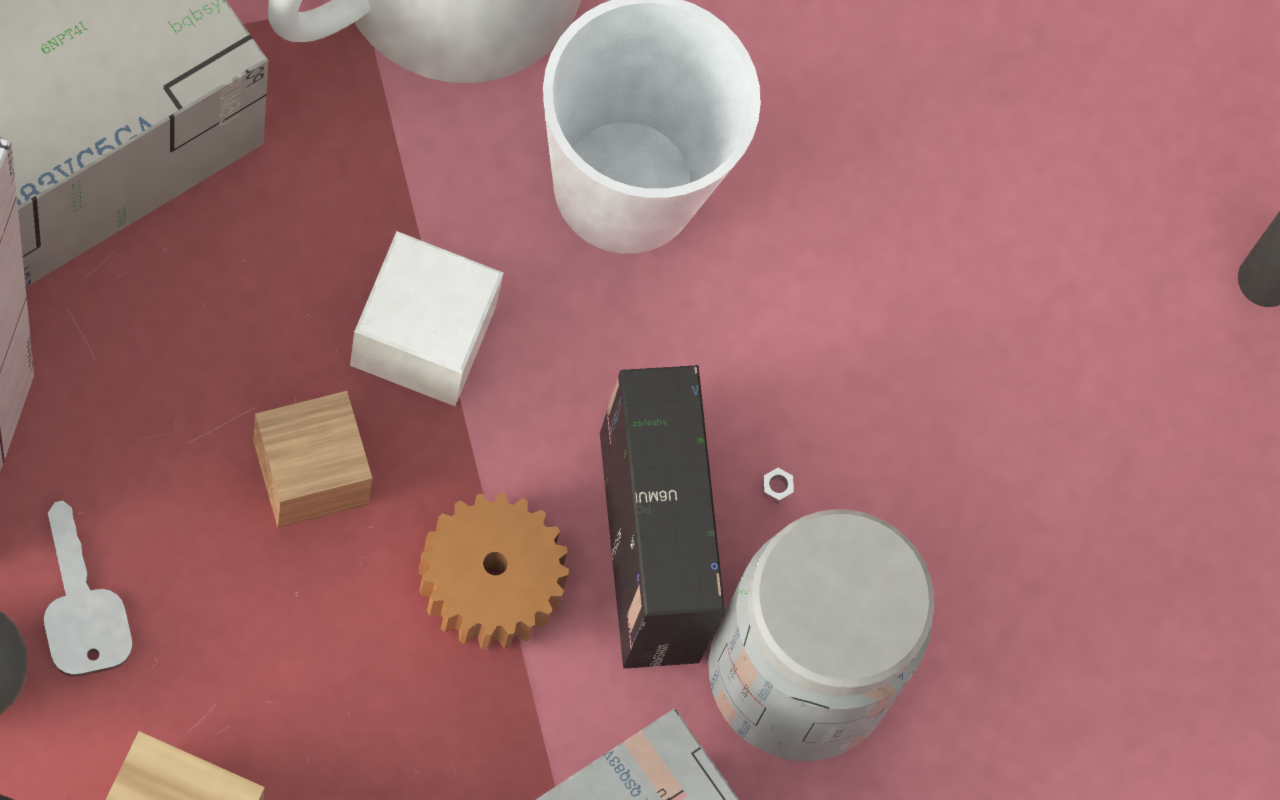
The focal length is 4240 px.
I want to know how far the cube at (x=312, y=459) is from the block at (x=425, y=318). Tell me briefly. About 0.06m, straight-line.
What's the z-distance of the block at (x=425, y=318) from the camera? Tell me briefly. About 1.36m.
Are the camera and the cube at (x=312, y=459) less than 3m apart? yep
